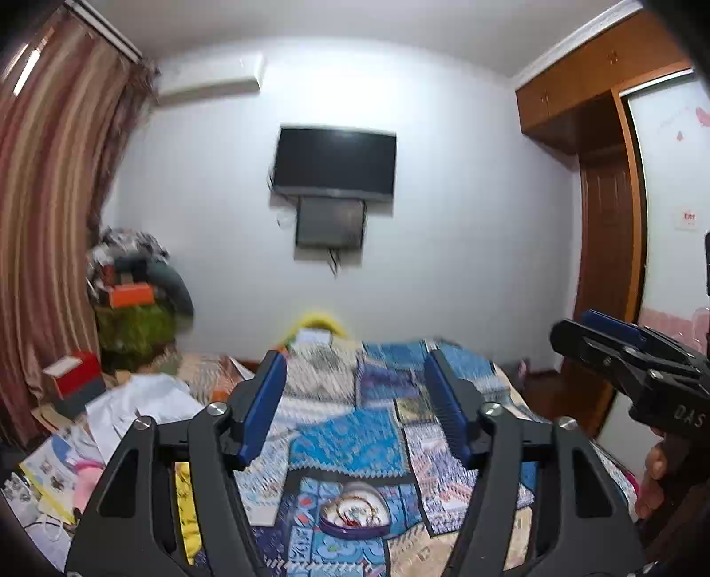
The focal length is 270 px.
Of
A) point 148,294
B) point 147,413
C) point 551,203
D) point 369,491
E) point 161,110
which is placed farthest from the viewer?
point 551,203

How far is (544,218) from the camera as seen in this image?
1.762m

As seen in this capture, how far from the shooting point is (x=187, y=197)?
151.2 cm

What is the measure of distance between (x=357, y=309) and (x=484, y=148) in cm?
148.5

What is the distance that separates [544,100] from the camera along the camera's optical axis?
127.2 cm

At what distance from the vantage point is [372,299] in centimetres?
171.9

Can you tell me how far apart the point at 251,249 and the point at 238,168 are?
54.6 centimetres

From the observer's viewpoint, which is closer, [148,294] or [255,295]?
[148,294]

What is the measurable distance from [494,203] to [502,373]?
4.263ft

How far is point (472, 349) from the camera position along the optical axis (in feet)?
6.054

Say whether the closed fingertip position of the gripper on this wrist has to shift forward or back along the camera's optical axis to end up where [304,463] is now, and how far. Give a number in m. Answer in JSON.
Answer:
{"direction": "forward", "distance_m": 0.267}

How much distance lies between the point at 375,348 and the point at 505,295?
128.2 centimetres

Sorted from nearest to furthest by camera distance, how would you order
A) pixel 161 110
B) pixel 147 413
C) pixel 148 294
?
pixel 147 413 < pixel 148 294 < pixel 161 110

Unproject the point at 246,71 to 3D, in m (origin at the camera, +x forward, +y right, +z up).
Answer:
(1.290, -0.729, 1.434)

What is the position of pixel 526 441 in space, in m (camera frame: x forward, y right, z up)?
(0.065, 0.056, -0.051)

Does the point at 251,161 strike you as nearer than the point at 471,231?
Yes

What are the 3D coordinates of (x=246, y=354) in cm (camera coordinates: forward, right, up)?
(169.2, -73.3, -46.0)

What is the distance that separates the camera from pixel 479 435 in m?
0.073

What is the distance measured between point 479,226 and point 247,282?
5.205 ft

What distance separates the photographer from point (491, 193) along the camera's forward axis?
1697mm

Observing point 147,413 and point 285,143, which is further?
point 285,143

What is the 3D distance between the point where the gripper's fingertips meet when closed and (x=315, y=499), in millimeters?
357

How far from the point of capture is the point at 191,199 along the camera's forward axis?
1.519 meters

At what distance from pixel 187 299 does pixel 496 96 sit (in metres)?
2.755

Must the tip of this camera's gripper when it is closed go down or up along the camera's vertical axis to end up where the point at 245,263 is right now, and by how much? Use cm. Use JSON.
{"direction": "up", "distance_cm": 17.6}

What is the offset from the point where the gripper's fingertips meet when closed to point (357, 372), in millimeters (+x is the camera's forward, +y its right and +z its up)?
(718, 5, -241)

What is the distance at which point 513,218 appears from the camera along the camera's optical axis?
173.4cm
